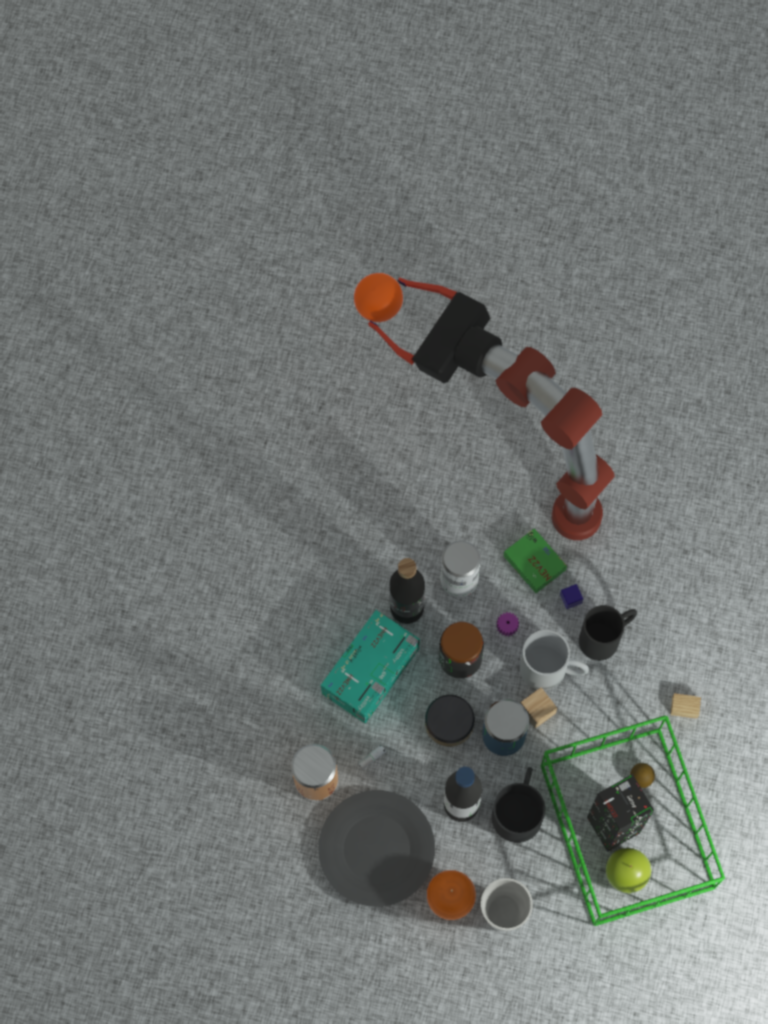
The distance of the point at [648, 869] from the can located at [505, 727] is about 1.1 feet.
The range from the camera to the point at [313, 759] is 10.6 feet.
The straight-line distance between the plate located at [376, 848] and the bottle located at [407, 592] is 1.4 feet.
The distance between the lens and the bottle located at [407, 592] is 10.7 feet.
The image puts the point at [147, 742] at a depth of 11.0 feet.
The Euclidean distance from the point at [147, 742] to the point at [535, 666] measures 2.2 feet.
The plate located at [376, 848] has a depth from the camera of 10.8 feet.
